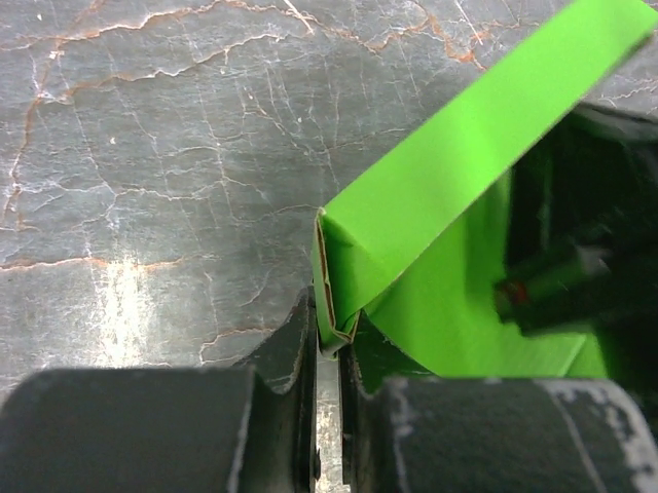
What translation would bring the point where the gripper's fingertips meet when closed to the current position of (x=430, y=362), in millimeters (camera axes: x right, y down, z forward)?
(41, 27, 15)

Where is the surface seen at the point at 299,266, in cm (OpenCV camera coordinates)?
(-1.5, 0.8, 17.1)

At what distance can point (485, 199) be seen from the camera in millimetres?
178

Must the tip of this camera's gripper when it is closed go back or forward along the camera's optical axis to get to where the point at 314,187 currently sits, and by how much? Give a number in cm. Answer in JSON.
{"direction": "forward", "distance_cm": 2.5}

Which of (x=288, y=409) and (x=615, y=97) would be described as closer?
(x=288, y=409)

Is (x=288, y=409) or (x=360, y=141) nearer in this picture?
(x=288, y=409)

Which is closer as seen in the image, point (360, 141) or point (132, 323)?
point (132, 323)

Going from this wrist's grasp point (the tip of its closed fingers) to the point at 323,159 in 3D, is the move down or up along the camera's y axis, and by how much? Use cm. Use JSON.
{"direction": "up", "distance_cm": 5.8}

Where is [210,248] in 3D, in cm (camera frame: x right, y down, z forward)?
(-5.0, 0.0, 16.1)

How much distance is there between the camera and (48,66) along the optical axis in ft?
0.486

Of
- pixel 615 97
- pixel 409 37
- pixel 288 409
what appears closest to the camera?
pixel 288 409

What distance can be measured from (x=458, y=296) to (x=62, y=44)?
183mm

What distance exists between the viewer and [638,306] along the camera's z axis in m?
0.090

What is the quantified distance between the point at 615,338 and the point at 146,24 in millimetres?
193

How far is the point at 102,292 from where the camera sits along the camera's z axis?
149mm

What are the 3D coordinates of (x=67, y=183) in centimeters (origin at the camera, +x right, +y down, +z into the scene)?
(-9.9, -2.4, 14.8)

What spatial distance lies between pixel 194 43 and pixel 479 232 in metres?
0.144

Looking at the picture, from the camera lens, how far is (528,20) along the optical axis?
214mm

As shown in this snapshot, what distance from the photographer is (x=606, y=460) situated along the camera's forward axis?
0.029 metres

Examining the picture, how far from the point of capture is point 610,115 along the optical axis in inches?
5.14

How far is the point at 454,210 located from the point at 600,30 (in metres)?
0.073

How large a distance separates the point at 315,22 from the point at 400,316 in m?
0.135

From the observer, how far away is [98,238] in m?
0.149

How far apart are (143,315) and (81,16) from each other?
116 mm

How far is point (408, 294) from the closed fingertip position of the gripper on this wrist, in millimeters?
36

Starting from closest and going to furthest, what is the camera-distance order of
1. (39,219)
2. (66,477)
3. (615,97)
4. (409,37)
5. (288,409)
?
(66,477), (288,409), (39,219), (409,37), (615,97)

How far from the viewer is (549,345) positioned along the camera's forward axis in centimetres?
17.4
